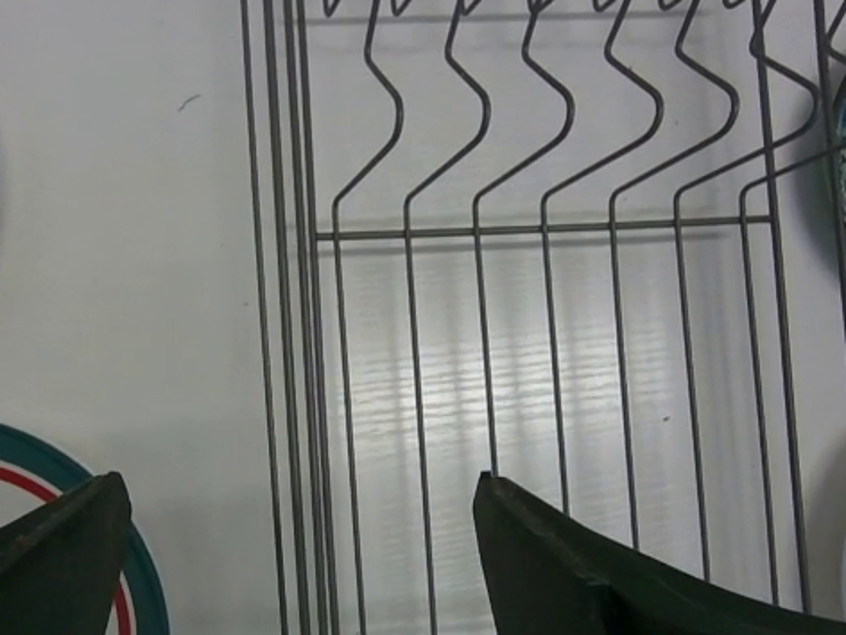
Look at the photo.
Is the dish rack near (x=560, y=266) positioned to the left or right of the gripper in this frame?
=> right
The dish rack: how far in front of the fingers, along the direction the hand points (mm)? Just the number.
=> 174
